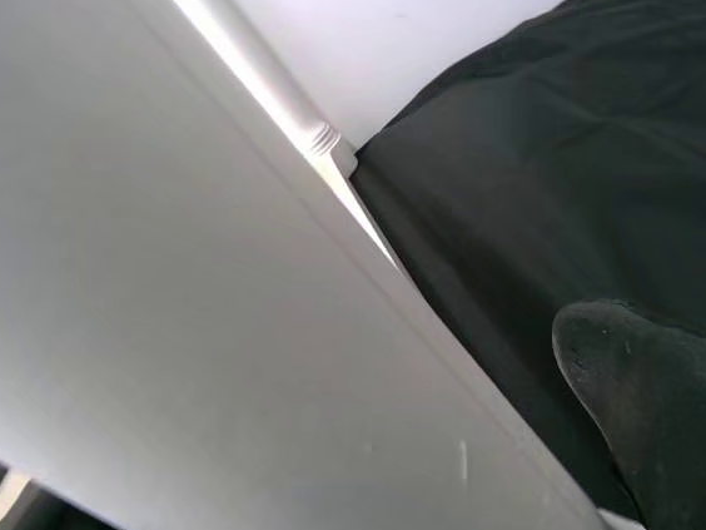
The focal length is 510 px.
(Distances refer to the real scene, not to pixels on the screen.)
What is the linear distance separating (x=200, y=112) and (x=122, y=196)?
0.052 feet

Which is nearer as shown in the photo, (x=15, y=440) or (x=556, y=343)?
(x=15, y=440)

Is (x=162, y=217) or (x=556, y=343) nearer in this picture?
(x=162, y=217)

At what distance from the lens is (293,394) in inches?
2.69

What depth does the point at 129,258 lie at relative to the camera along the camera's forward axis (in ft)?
0.20

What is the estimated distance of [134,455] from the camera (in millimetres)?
61

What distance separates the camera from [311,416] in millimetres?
69

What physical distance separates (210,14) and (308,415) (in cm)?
49.6

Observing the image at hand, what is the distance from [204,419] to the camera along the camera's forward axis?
6.3cm

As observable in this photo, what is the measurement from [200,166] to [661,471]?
7.4 cm

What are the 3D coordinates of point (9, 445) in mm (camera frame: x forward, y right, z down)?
(57, -38, 20)

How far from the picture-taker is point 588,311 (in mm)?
87

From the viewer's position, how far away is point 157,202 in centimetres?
6.3

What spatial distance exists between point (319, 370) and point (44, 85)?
0.05 metres

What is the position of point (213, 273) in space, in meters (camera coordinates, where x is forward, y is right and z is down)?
(0.065, -0.018, 0.001)

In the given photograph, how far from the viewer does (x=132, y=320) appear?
0.06 m

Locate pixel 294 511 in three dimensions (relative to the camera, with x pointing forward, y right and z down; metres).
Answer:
(0.067, -0.008, 0.033)

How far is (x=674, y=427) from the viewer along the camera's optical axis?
6.5 centimetres

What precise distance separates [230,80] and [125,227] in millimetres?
28

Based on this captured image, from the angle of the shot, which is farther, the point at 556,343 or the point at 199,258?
the point at 556,343
